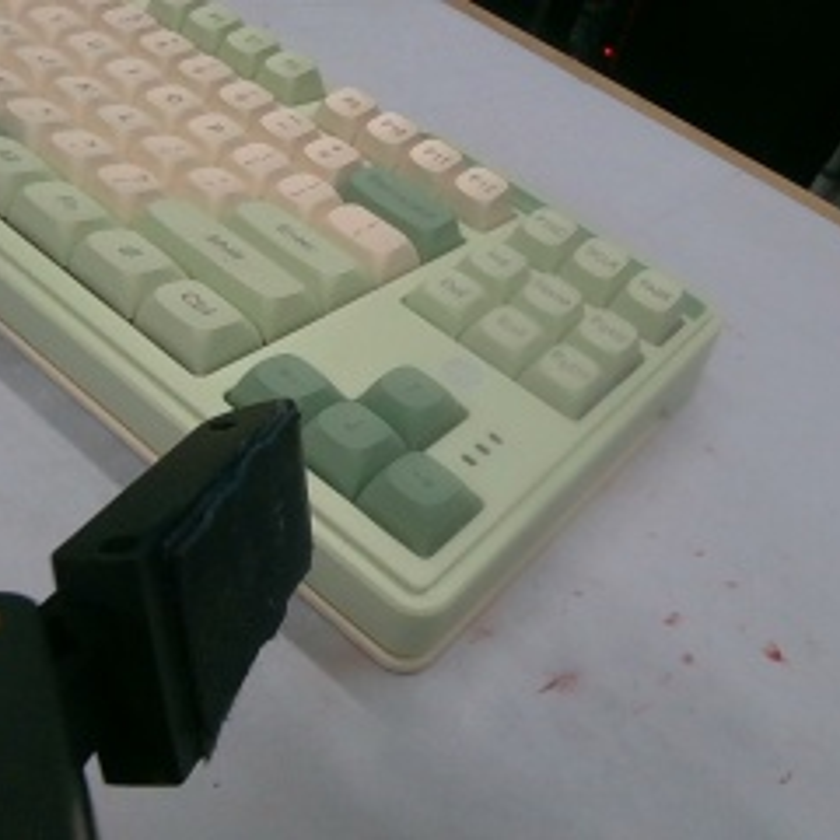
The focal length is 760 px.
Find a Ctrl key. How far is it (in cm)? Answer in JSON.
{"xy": [187, 320], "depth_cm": 16.5}
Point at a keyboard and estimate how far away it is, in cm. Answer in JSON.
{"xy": [232, 243], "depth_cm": 18.9}
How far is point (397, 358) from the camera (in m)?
0.185
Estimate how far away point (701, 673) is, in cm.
17.8
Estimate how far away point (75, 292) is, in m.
0.170
